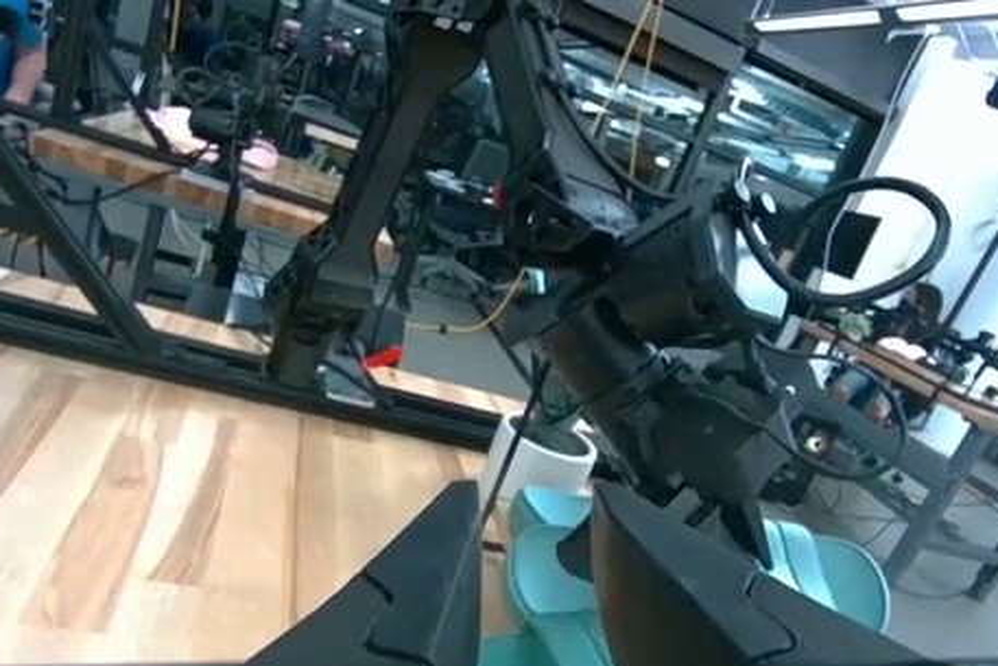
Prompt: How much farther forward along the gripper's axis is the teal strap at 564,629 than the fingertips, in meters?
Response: 0.198m along the approach axis.

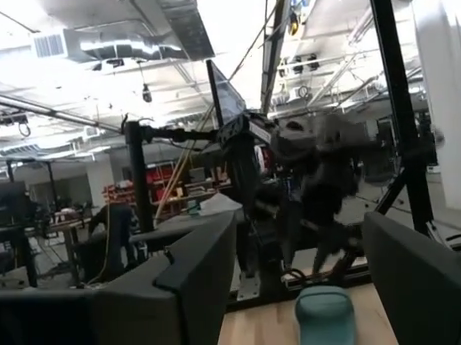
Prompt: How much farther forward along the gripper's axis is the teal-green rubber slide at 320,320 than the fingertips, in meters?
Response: 0.251m along the approach axis.

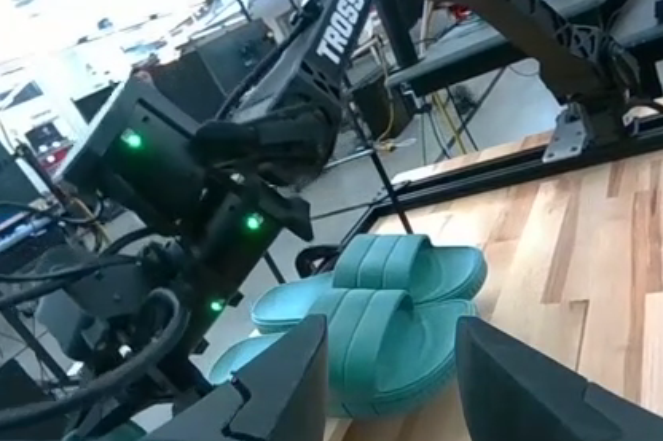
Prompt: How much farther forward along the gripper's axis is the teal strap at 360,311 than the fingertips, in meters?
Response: 0.274m along the approach axis.

